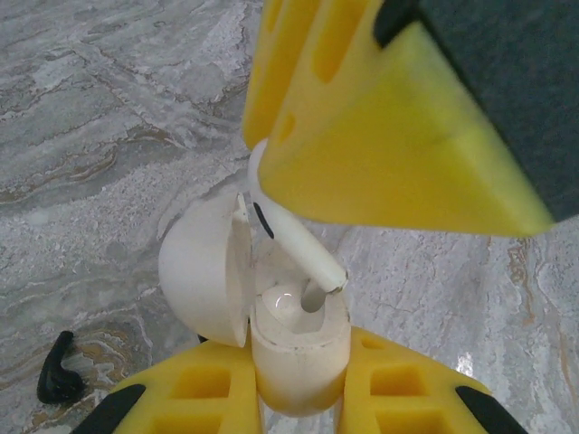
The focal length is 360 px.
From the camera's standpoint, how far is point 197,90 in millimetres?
303

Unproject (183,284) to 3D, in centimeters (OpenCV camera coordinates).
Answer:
(-2.0, 1.2, 6.5)

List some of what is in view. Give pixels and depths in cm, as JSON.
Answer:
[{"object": "open charging case", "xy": [303, 353], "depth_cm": 6.3}, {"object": "earbud", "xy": [291, 237], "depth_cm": 6.7}]

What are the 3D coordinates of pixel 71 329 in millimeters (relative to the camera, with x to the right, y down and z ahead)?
(-111, 56, 175)

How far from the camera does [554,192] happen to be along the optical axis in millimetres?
41

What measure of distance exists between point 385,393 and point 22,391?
170mm

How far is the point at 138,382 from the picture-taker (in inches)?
2.50

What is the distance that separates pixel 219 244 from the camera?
6.8 cm

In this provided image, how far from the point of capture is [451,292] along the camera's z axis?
0.20 meters

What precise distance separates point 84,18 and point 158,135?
209mm

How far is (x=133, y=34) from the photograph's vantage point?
35.3 centimetres

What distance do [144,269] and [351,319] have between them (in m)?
0.12

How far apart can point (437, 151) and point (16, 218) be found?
25.2 cm

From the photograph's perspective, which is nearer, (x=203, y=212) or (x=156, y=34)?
(x=203, y=212)

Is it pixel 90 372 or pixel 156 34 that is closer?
pixel 90 372

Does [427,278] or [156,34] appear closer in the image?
[427,278]

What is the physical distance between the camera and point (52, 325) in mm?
175

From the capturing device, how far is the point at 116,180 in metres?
0.23
